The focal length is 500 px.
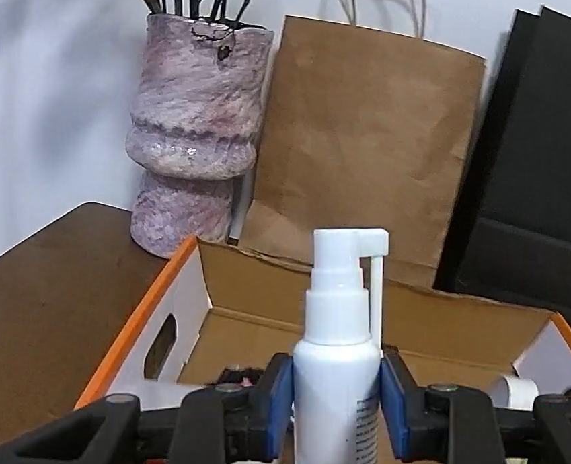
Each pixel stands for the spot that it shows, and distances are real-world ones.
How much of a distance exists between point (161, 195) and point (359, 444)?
0.399 metres

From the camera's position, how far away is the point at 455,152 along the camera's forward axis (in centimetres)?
47.0

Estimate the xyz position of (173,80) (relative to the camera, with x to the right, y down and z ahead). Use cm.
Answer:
(-10.4, -13.7, 43.4)

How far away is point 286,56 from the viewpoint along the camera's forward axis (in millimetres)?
493

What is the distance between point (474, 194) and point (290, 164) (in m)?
0.187

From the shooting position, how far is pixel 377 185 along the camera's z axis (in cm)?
48.5

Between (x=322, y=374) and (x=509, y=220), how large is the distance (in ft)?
1.161

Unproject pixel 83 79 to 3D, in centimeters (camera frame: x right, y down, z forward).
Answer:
(-26.5, -19.5, 59.3)

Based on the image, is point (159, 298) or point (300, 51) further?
point (300, 51)

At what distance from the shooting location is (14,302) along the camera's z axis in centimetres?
39.2

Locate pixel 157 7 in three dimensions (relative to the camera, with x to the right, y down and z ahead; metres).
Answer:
(-0.126, -0.214, 0.437)

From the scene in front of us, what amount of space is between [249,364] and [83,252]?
0.227m

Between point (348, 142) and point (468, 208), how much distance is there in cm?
13.4

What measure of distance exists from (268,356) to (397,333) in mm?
117

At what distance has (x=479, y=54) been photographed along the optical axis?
0.483 meters

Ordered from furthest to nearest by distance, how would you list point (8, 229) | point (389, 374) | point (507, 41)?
point (8, 229)
point (507, 41)
point (389, 374)

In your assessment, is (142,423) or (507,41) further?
(507,41)

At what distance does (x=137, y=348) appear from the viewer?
284 mm

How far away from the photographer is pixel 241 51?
43.7 cm

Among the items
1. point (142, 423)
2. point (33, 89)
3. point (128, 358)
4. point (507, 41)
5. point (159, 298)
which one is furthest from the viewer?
point (33, 89)

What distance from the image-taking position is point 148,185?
1.646 ft

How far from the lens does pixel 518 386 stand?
13.29 inches
